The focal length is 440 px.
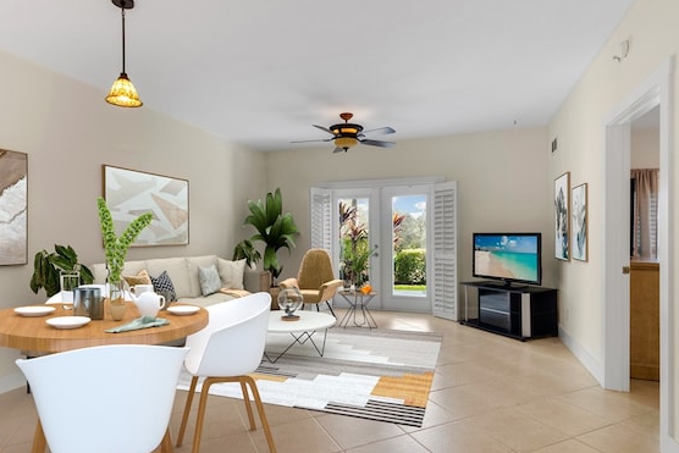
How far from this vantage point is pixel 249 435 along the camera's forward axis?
2606 millimetres

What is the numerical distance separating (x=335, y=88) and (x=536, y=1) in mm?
2006

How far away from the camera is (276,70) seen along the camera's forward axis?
387cm

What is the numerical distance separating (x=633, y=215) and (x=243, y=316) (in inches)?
198

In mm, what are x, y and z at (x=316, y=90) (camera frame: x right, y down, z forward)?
(-230, -1363, 4430)

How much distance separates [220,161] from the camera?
6.35 m

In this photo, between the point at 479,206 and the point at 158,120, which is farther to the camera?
the point at 479,206

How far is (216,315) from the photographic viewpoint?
265cm

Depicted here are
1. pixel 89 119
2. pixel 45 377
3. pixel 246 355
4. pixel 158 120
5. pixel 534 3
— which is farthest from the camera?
pixel 158 120

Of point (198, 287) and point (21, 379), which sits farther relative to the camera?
point (198, 287)

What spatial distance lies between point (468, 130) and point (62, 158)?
4961 millimetres

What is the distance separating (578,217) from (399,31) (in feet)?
8.19

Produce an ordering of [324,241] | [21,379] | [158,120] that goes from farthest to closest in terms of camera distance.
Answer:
[324,241]
[158,120]
[21,379]

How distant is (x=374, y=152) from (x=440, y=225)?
1.61m

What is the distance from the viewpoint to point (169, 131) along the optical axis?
5.29 meters

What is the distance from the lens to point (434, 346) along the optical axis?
4741mm

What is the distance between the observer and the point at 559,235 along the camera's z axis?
515cm

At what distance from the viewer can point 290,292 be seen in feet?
14.4

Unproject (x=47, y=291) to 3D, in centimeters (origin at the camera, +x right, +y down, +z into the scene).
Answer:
(-231, 51, 338)

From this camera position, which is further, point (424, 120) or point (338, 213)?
point (338, 213)

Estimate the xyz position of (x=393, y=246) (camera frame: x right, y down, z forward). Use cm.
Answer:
(87, 32, 701)

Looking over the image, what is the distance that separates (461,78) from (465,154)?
2.51m

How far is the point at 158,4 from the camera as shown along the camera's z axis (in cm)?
275
